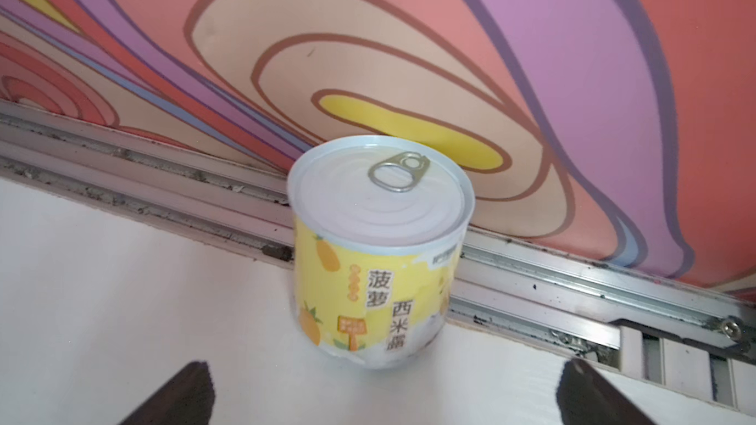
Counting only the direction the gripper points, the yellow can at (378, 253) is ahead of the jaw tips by 4cm.
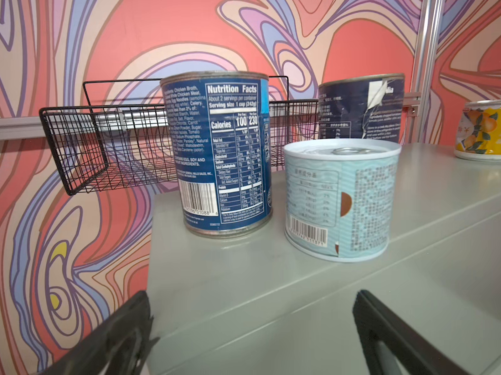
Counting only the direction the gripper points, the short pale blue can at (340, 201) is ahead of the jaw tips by 5cm.
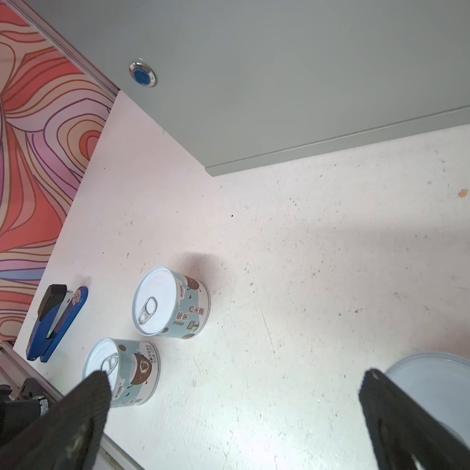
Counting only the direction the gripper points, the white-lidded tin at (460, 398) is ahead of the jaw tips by 3cm.
